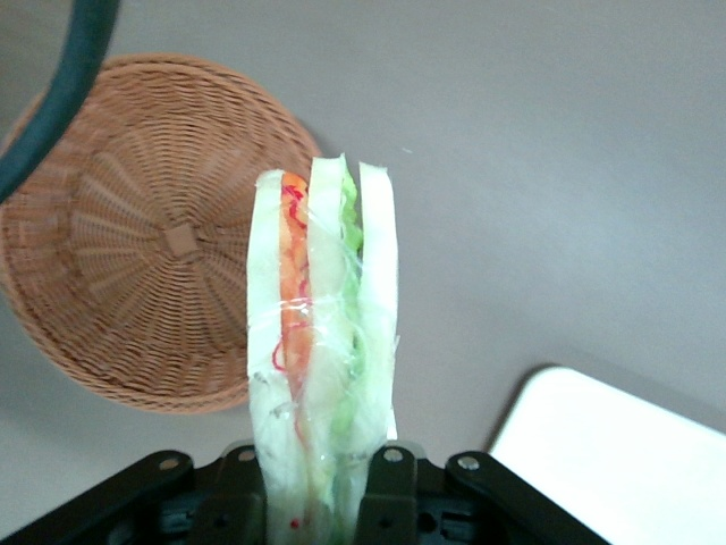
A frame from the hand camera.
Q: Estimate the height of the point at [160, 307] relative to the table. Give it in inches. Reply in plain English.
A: Its height is 0.6 inches.
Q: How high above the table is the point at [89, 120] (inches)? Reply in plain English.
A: Its height is 1.3 inches.
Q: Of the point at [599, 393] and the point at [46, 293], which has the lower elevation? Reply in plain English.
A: It's the point at [599, 393].
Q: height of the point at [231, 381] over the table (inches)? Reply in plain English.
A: It's 1.7 inches up.
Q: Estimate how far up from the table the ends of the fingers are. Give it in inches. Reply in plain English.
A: I'd estimate 10.0 inches.
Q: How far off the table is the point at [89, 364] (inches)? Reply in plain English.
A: It's 1.9 inches up.
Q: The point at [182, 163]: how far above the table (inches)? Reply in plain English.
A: It's 0.6 inches up.
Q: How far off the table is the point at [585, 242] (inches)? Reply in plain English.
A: Its height is 0.0 inches.
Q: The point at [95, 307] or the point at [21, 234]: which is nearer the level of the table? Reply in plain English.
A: It's the point at [95, 307].
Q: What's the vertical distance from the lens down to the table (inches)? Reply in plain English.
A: The camera is at 16.0 inches.
